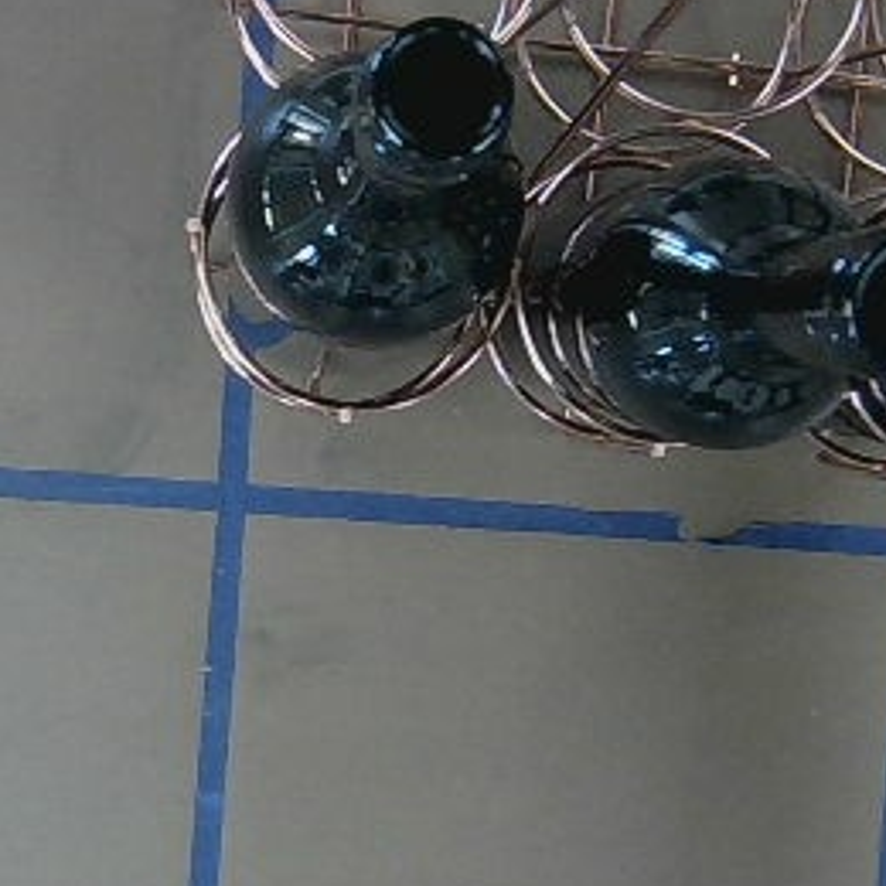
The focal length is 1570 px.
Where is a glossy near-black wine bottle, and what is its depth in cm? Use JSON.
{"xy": [407, 138], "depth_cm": 27.8}
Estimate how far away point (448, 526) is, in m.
0.537
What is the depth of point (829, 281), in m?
0.297
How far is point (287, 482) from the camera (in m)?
0.535
